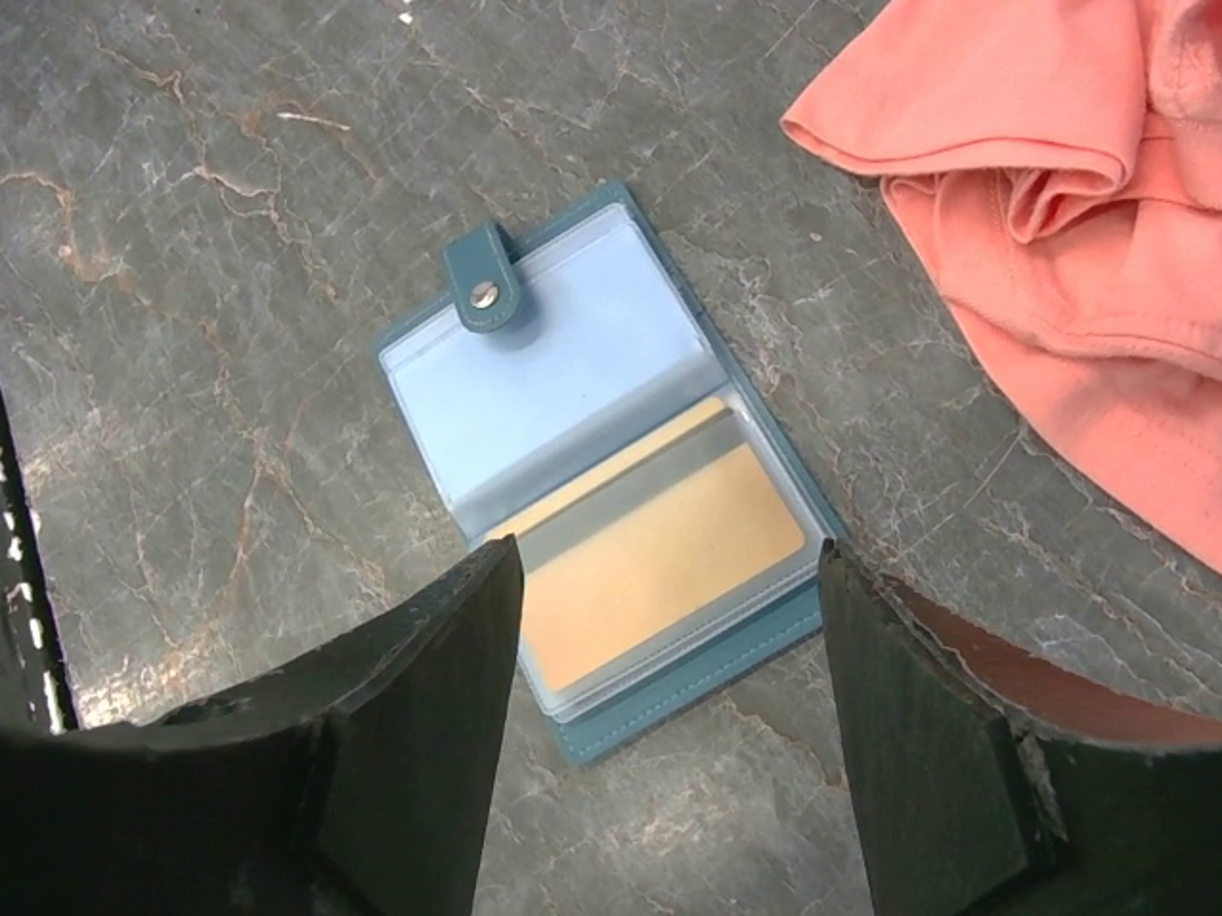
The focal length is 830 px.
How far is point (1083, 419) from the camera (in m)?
0.226
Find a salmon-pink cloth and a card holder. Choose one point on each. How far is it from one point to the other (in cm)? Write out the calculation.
Salmon-pink cloth: pixel (1184, 173), depth ≈ 20.2 cm
Card holder: pixel (605, 448), depth ≈ 25.2 cm
Difference across the image ≈ 16.1 cm
Depth difference = 25.2 − 20.2 = 5.0 cm
Straight-line distance = √(difference across the image² + depth difference²) = √(16.1² + 5.0²) = 16.9 cm
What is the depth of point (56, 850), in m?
0.043
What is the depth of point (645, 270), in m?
0.259
